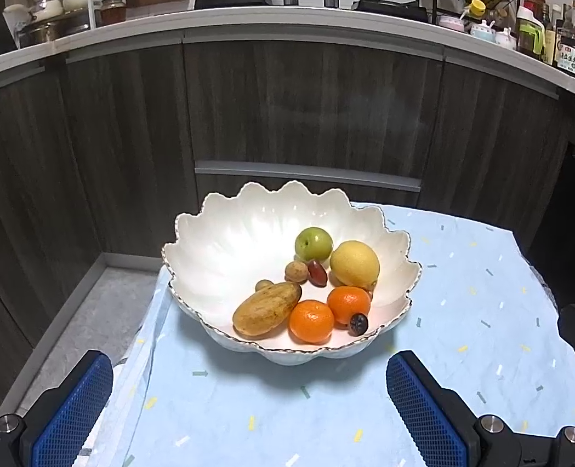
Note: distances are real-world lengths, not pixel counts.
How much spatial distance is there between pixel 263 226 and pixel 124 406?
296mm

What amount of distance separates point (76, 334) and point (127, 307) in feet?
0.640

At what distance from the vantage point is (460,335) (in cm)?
35.5

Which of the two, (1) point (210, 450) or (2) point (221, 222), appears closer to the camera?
(1) point (210, 450)

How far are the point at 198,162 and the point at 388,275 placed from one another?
0.613m

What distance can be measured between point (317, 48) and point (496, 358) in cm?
65.9

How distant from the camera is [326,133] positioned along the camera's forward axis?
2.528 feet

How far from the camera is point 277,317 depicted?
1.047 ft

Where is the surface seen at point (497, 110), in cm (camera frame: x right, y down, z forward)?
(52.0, -30.7, 67.1)

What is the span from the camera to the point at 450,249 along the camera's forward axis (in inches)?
19.28

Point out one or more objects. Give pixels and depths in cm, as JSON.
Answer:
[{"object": "floor", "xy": [78, 317], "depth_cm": 91.1}, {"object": "light blue cloth", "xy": [281, 460], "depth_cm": 23.4}, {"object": "white scalloped bowl", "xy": [231, 236], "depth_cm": 44.3}, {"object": "yellow lemon", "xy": [355, 263], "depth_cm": 37.8}, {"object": "brown oblong fruit", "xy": [266, 309], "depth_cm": 31.7}, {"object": "white countertop", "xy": [308, 16], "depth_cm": 59.5}]

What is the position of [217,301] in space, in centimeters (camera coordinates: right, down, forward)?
(-7.7, 7.5, 36.3)

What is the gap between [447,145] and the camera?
2.454ft

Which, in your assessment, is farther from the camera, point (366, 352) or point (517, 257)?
point (517, 257)

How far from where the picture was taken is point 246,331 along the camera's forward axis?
0.316m

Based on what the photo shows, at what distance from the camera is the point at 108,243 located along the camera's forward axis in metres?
1.028

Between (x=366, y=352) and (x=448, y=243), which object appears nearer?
(x=366, y=352)

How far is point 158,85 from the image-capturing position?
718 mm
